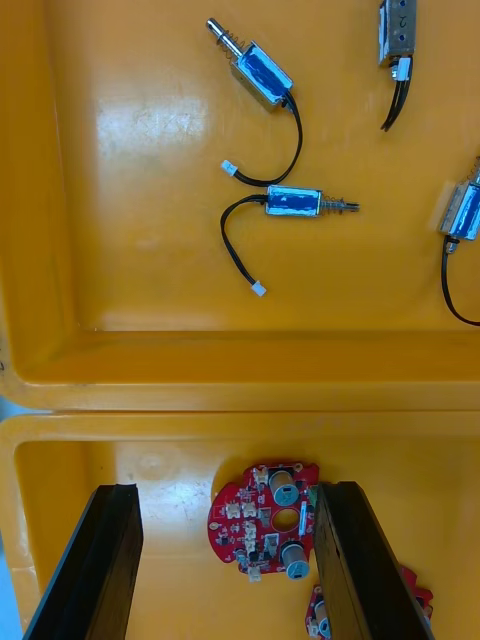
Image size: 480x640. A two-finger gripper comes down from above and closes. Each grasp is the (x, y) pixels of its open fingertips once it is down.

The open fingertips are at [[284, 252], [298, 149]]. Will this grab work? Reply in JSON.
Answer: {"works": true}

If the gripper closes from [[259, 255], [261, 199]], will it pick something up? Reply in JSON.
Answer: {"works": false, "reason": "finger_hits_object"}

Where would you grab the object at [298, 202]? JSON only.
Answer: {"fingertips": [[275, 234], [281, 166]]}

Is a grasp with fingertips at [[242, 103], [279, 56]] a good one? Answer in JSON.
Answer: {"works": true}

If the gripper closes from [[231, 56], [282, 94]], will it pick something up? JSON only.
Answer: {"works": false, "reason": "too_narrow"}

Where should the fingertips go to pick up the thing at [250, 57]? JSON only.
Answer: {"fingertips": [[228, 100], [279, 43]]}

